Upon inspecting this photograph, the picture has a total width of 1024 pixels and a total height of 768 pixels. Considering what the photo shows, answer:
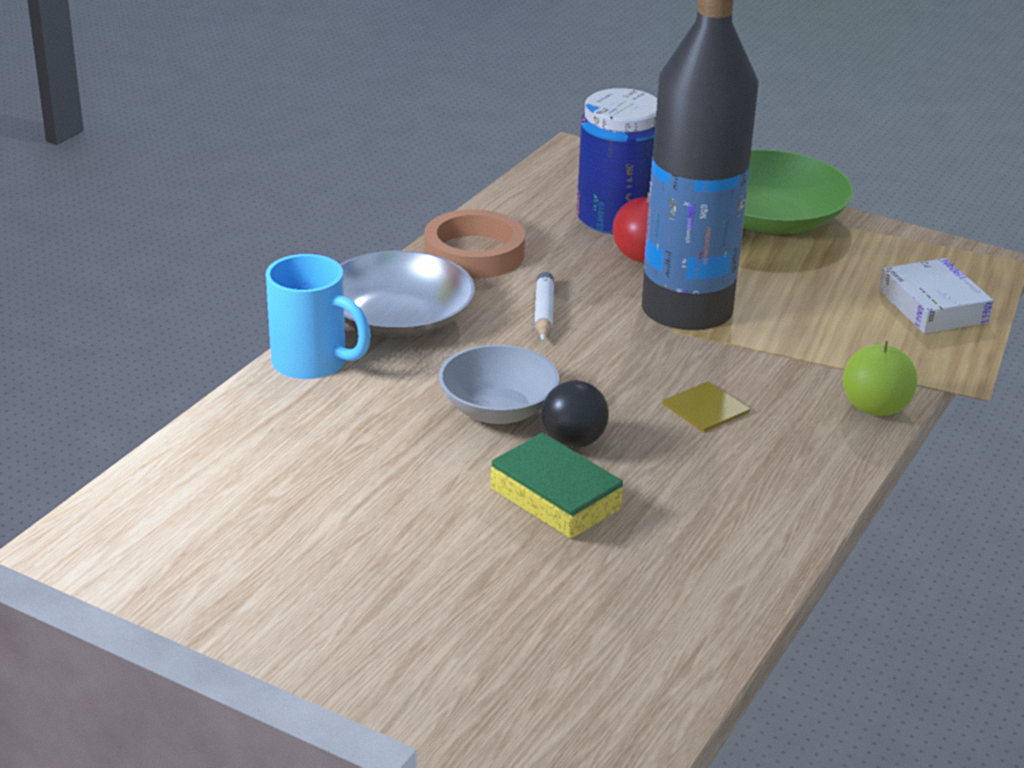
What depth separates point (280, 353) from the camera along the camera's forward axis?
1.529m

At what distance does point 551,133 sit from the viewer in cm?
369.4

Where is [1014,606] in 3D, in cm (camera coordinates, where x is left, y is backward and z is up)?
(-70.3, -242.4, -31.1)

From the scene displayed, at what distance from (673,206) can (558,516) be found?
35.2 cm

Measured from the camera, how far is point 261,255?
3213 millimetres

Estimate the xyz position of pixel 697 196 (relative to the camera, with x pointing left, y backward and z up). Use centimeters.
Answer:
(-16.5, -154.3, 16.7)

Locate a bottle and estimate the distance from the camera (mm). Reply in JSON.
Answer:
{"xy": [699, 174], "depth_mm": 1531}

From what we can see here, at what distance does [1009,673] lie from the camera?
7.571ft

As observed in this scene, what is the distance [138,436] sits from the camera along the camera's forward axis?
8.907 feet

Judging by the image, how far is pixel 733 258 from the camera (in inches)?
62.84

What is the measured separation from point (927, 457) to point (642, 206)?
118.7 cm

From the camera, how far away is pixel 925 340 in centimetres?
161.4

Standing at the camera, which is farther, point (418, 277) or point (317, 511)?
point (418, 277)

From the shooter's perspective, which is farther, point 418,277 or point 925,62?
point 925,62

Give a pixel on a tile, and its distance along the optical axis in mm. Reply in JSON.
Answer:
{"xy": [706, 406], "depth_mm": 1507}

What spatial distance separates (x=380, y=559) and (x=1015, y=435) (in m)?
1.716

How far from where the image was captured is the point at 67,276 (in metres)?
3.129

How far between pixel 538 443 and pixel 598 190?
1.389ft

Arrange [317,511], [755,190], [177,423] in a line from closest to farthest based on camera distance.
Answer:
1. [317,511]
2. [177,423]
3. [755,190]
